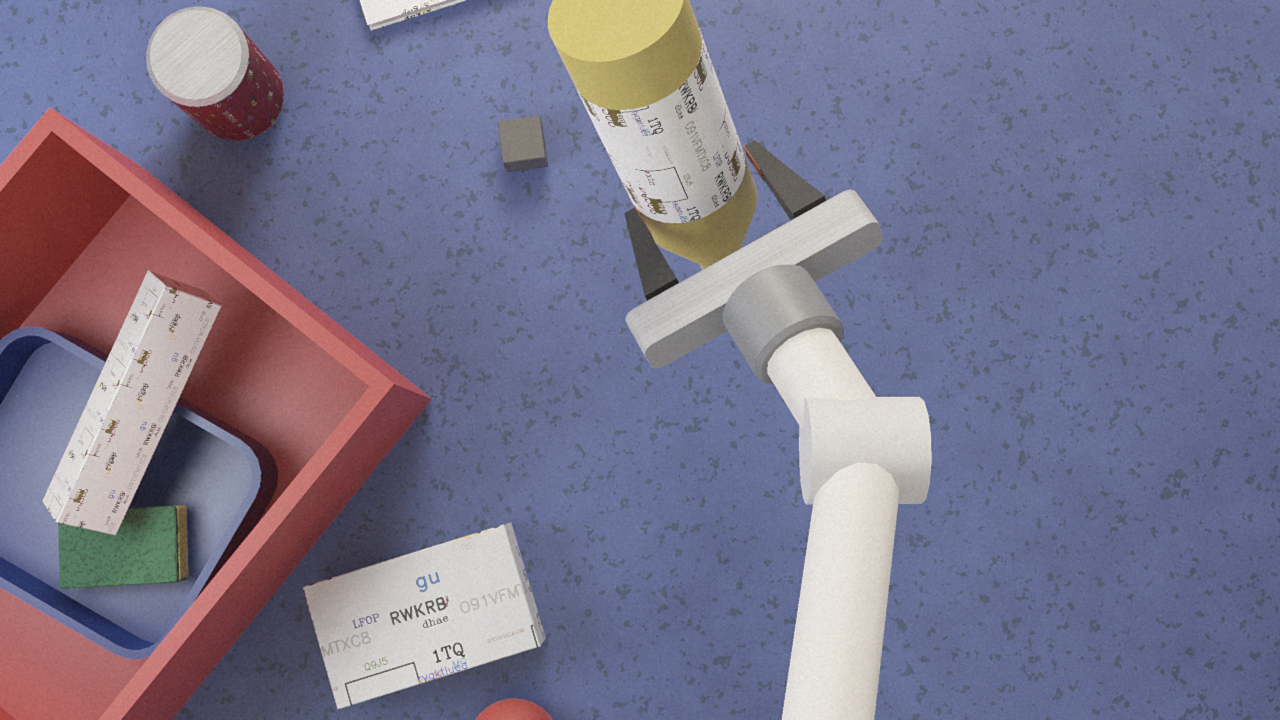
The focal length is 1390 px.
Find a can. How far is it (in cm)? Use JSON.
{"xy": [215, 73], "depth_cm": 100.2}
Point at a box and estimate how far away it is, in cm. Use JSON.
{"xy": [131, 404], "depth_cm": 99.4}
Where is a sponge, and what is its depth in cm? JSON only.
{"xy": [127, 552], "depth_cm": 104.6}
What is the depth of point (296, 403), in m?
1.088
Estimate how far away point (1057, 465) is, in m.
1.088
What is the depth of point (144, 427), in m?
1.005
